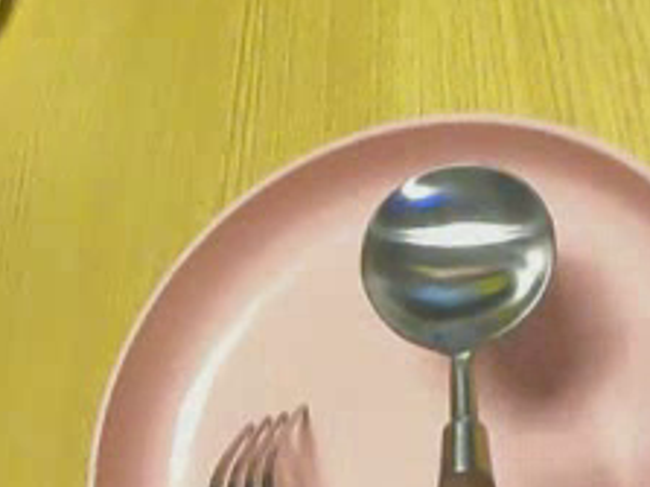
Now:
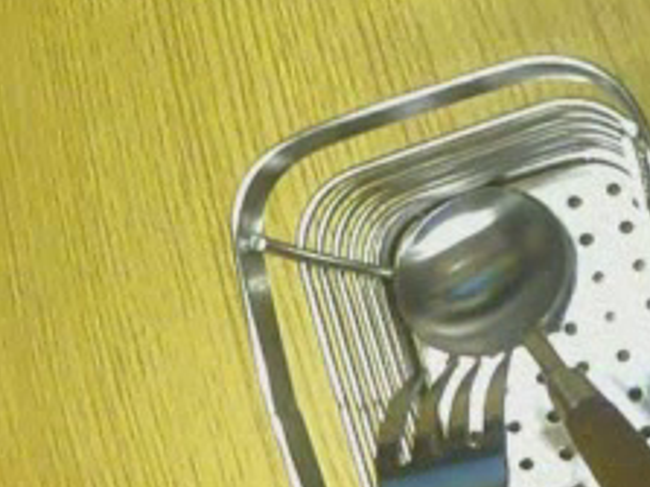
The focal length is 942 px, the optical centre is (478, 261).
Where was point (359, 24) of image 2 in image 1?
out of view
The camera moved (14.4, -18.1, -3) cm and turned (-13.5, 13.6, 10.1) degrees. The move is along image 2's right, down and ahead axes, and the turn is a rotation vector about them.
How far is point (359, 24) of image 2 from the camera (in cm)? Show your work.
In image 1: out of view, so can't triangulate
Depth ≈ 27.5 cm
